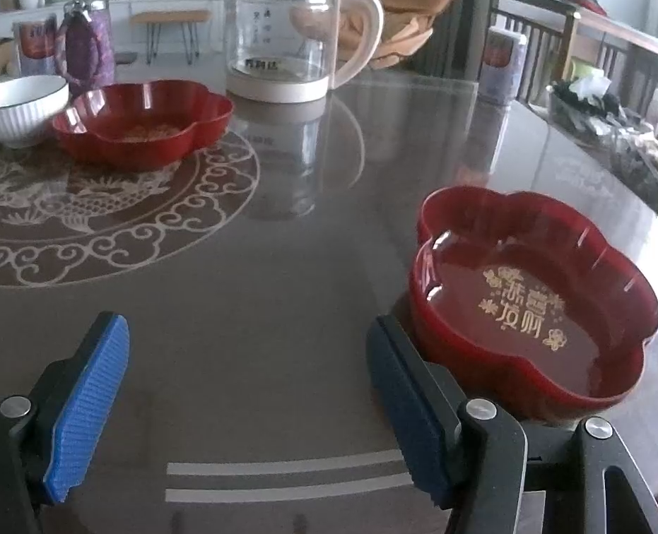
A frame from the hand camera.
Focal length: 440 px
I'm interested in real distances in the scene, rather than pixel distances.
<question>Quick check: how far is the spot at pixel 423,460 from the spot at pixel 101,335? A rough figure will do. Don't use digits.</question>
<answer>eight centimetres</answer>
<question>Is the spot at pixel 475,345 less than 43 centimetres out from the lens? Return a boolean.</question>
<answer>true</answer>
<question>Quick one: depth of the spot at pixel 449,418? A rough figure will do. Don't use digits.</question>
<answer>eight centimetres</answer>
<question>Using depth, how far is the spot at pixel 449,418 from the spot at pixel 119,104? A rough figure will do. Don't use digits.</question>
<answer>forty-eight centimetres</answer>
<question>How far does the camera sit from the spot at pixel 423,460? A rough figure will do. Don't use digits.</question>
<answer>eight centimetres</answer>
